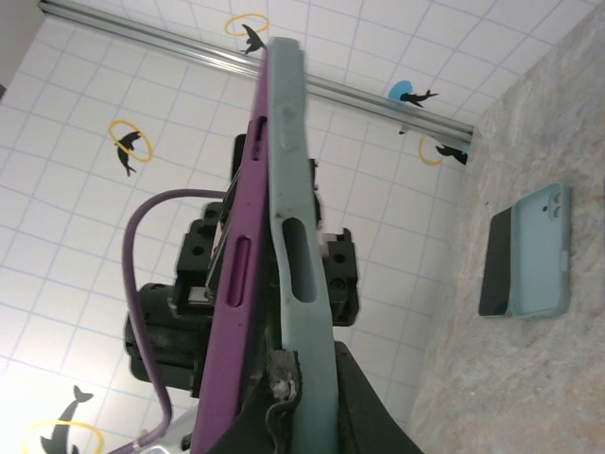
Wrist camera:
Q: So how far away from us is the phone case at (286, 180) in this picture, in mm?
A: 94 millimeters
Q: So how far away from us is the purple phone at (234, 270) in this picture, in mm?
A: 101 millimeters
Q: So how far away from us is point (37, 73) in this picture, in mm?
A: 763 millimeters
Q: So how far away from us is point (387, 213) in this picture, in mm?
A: 765 millimeters
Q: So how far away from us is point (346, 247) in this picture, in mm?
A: 225 millimeters
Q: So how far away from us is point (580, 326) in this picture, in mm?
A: 331 millimeters
